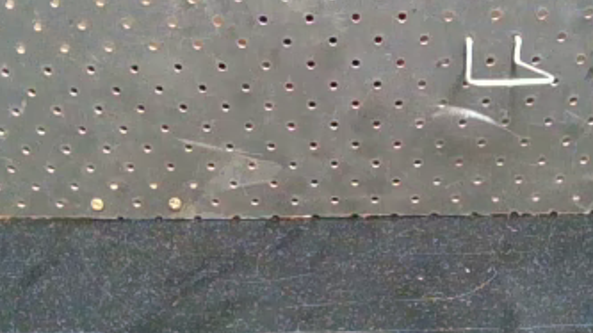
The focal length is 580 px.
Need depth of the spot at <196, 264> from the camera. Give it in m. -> 0.348 m
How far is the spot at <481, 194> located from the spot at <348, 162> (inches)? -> 3.5 in
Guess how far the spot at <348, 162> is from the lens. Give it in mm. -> 362 mm
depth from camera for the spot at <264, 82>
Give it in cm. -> 34.0 cm
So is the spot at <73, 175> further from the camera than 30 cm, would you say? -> yes
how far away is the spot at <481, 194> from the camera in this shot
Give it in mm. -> 368 mm
